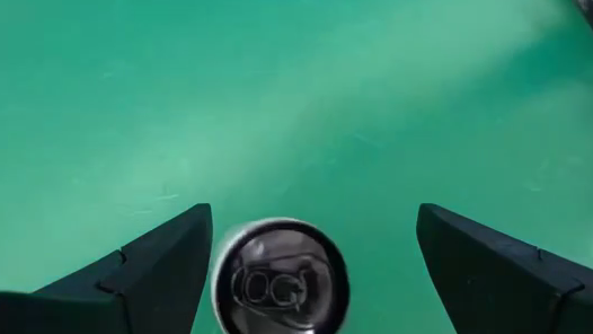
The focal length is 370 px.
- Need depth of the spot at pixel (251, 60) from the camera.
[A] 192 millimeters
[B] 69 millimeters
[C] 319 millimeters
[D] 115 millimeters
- C
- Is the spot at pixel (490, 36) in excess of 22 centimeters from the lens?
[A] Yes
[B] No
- A
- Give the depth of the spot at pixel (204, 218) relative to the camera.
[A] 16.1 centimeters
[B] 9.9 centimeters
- B
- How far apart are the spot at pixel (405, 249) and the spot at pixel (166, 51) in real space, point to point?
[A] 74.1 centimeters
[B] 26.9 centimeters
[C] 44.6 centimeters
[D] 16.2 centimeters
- B
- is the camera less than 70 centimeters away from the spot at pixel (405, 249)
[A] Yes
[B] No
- A
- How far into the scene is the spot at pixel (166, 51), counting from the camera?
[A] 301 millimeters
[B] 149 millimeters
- A
